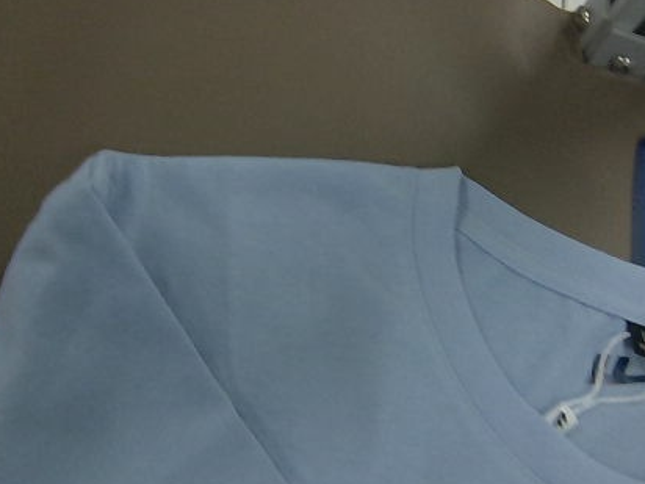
further back: the point at [440, 447] or the point at [633, 46]:
the point at [633, 46]
farther from lens, the point at [481, 278] or the point at [49, 354]:
the point at [481, 278]
3D dist the point at [453, 436] to the point at [428, 267]:
2.4 inches
the point at [633, 46] to the point at [49, 354] dist:
10.2 inches
the point at [576, 462] depth value:
9.8 inches
estimated 3D distance, the point at [440, 447] to the point at [576, 462]:
1.9 inches
